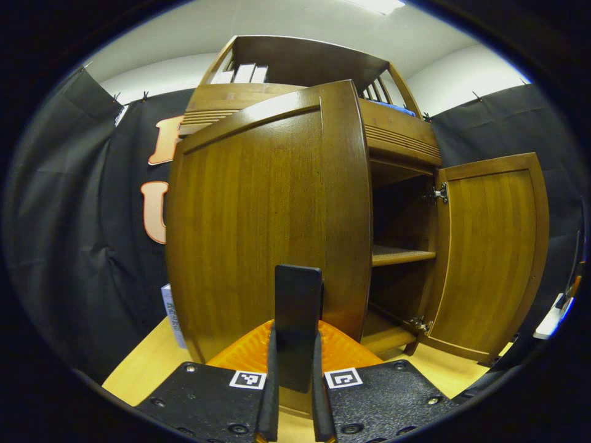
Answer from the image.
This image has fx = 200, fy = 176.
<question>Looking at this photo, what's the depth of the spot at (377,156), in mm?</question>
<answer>331 mm</answer>
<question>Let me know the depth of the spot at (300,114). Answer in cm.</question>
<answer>15.9 cm</answer>
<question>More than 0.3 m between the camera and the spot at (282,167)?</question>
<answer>Nope</answer>
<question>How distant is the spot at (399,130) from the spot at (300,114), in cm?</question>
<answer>28.9 cm</answer>
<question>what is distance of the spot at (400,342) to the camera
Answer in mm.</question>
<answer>378 mm</answer>
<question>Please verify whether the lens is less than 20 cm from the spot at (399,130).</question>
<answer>Nope</answer>
